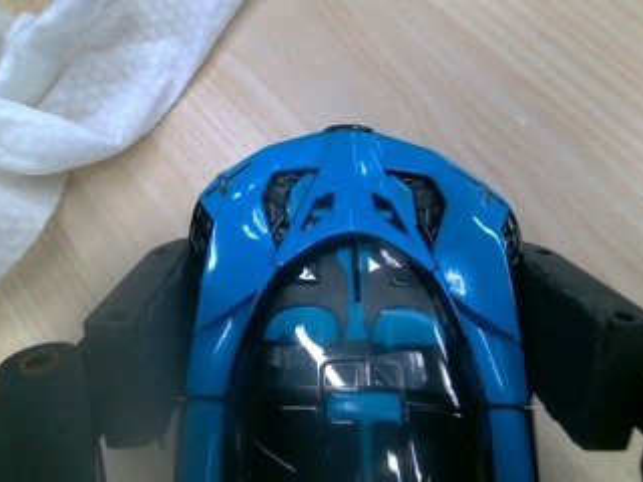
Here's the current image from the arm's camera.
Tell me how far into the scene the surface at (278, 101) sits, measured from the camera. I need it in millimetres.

about 125 millimetres

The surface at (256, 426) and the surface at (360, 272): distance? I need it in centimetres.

about 2.9 centimetres

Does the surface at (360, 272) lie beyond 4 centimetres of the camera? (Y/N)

Y

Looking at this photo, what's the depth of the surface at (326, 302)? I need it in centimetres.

about 7.0 centimetres

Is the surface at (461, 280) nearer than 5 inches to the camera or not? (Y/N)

Y

